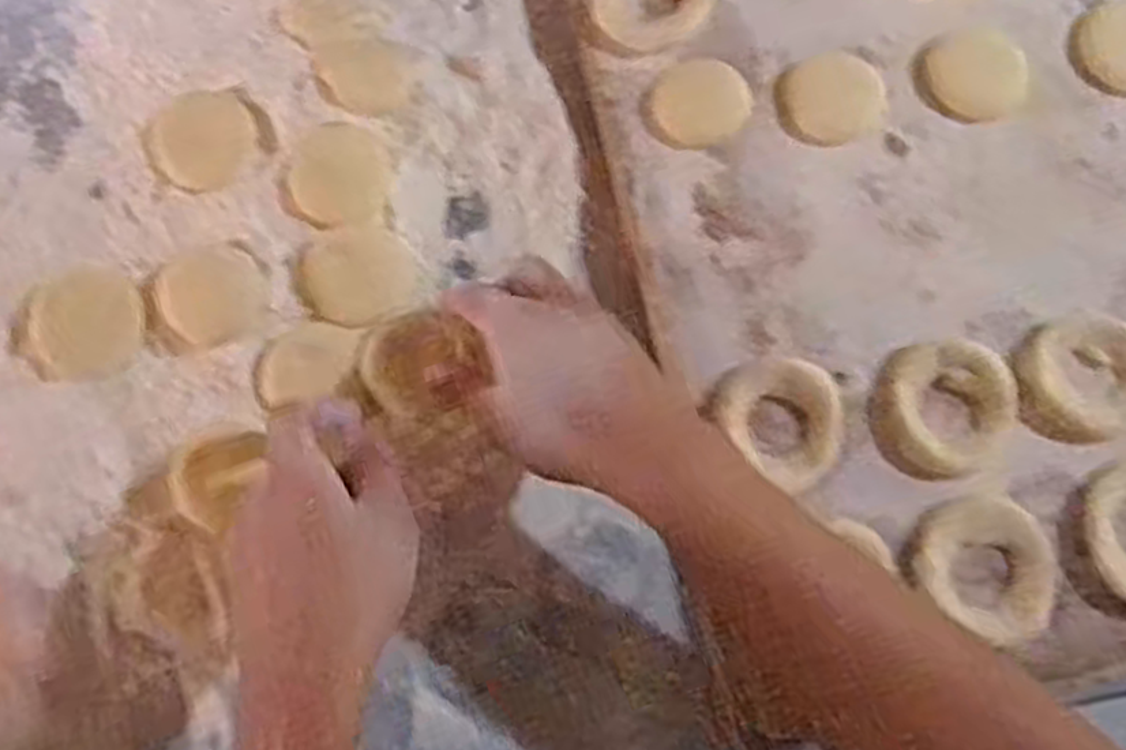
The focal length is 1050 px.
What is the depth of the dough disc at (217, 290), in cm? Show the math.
Endpoints: (149, 296), (269, 296)
Physical span ≈ 6.2 cm
Span in pixels = 269 − 149 = 120 px
Depth = focal length × physical span ÷ span in pixels = 1050 × 6.2 ÷ 120 = 54.2 cm
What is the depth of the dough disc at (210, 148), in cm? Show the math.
Endpoints: (143, 141), (261, 141)
Physical span ≈ 6.4 cm
Span in pixels = 261 − 143 = 118 px
Depth = focal length × physical span ÷ span in pixels = 1050 × 6.4 ÷ 118 = 56.9 cm
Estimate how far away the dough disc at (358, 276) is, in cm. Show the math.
Endpoints: (294, 276), (421, 276)
Physical span ≈ 6.8 cm
Span in pixels = 421 − 294 = 127 px
Depth = focal length × physical span ÷ span in pixels = 1050 × 6.8 ÷ 127 = 56.2 cm
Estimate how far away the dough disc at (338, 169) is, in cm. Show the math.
Endpoints: (284, 175), (393, 175)
Physical span ≈ 5.9 cm
Span in pixels = 393 − 284 = 109 px
Depth = focal length × physical span ÷ span in pixels = 1050 × 5.9 ÷ 109 = 56.8 cm
